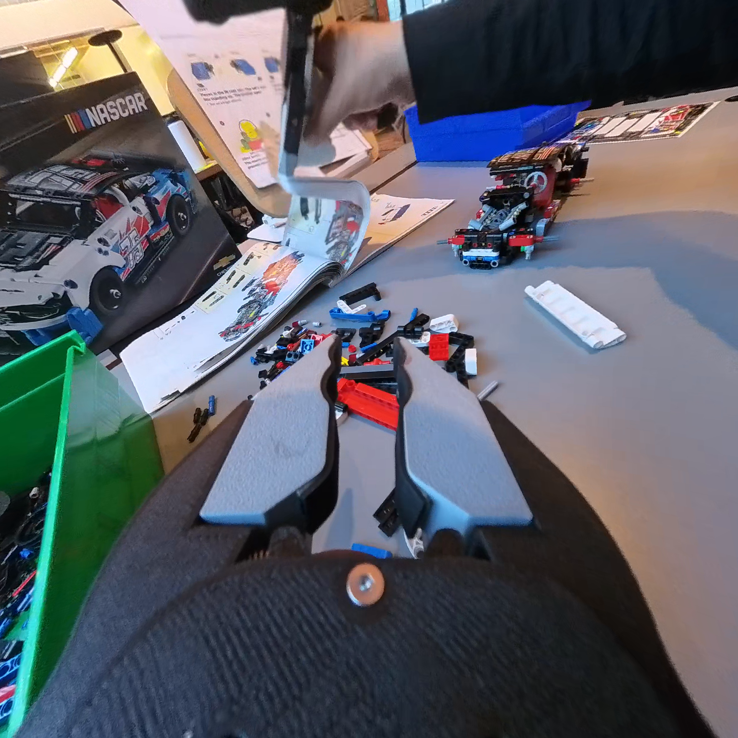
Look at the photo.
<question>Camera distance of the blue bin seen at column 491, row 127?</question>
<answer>About 0.557 metres</answer>
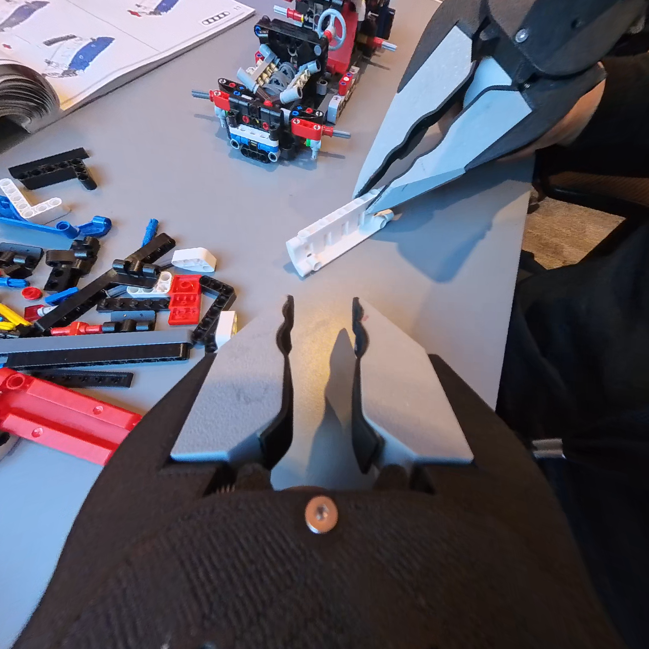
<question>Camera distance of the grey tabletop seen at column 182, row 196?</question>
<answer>About 0.200 metres</answer>
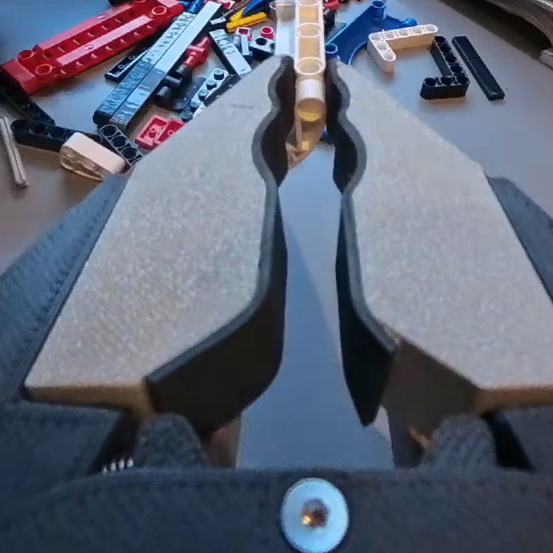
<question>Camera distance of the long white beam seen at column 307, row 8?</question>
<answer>About 0.143 metres</answer>
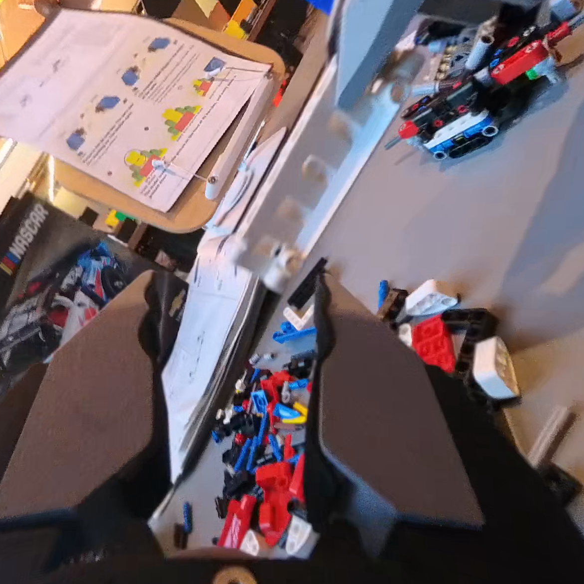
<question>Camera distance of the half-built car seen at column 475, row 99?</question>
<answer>About 0.239 metres</answer>
